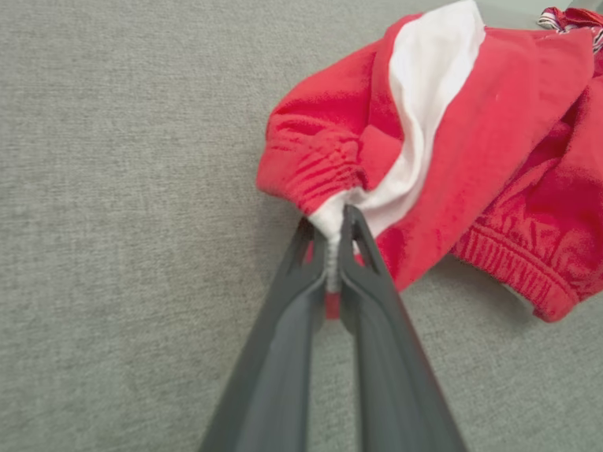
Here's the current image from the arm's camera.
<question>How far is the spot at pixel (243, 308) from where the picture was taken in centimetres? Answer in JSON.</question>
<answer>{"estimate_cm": 13.5}</answer>
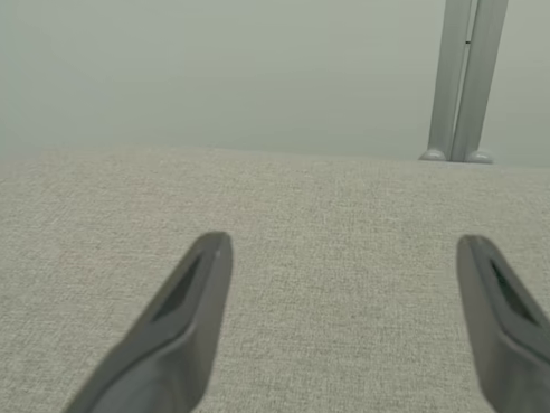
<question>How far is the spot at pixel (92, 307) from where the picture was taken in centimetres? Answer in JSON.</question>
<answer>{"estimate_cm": 29.9}</answer>
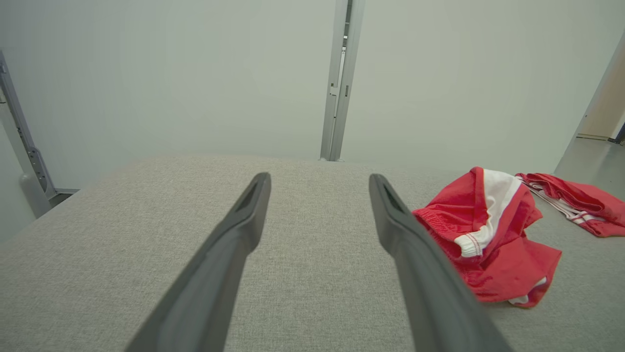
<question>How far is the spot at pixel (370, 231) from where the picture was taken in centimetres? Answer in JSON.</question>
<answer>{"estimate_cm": 32.1}</answer>
